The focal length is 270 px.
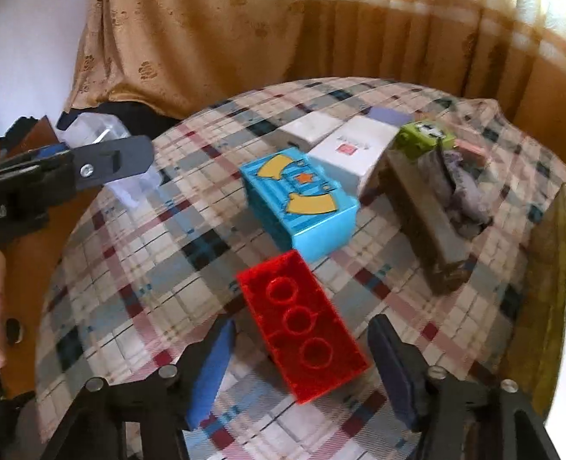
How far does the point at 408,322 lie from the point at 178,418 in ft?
0.36

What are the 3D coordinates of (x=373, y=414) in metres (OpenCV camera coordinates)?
(0.038, 0.079, 0.089)

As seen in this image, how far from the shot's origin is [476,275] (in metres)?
0.13

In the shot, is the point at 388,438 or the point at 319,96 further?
the point at 319,96

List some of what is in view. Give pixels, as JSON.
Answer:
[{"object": "white wall", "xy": [33, 29]}]

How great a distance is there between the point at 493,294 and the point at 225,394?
0.16 meters

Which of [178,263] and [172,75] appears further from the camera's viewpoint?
[172,75]

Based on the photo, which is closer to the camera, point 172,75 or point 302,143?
point 302,143

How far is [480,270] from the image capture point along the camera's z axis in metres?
0.13

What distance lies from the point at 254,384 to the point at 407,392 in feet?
0.22

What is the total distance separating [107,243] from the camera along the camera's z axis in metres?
0.15

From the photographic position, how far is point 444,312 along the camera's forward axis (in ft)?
0.38

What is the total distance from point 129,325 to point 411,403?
134 millimetres

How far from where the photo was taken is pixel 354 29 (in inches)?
29.17

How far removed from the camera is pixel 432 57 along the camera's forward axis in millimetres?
489

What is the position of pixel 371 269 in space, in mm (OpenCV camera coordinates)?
(48, 21, 138)

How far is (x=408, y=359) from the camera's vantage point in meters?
0.07

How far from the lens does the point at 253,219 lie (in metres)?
0.17
